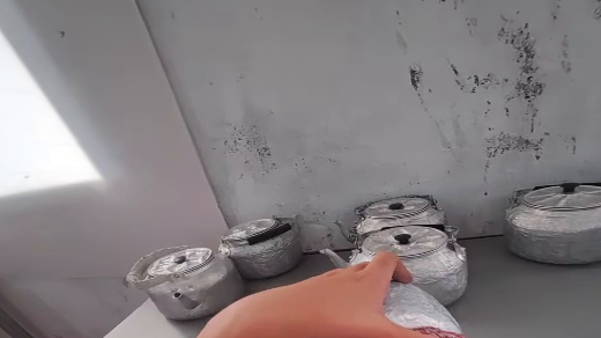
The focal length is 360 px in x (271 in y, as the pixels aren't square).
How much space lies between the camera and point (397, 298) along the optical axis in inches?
9.62

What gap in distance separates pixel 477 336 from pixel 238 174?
0.53 m

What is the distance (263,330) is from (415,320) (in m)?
0.12

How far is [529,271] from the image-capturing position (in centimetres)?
45.4

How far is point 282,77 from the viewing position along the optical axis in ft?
2.10

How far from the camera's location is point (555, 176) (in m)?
0.59

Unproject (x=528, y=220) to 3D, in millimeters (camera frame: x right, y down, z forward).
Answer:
(302, 85, 467)

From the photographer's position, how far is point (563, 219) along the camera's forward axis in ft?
1.44

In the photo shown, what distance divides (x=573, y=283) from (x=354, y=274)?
0.35 metres

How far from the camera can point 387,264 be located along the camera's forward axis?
0.26 m

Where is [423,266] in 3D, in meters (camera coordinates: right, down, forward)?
(0.140, 0.140, 0.383)

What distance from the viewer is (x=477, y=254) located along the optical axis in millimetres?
546

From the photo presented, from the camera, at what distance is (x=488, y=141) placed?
59.8 centimetres

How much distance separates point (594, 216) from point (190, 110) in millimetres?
628

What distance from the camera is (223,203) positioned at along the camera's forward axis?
732 mm

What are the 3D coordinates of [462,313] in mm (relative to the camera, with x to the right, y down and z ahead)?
(199, 222, 385)
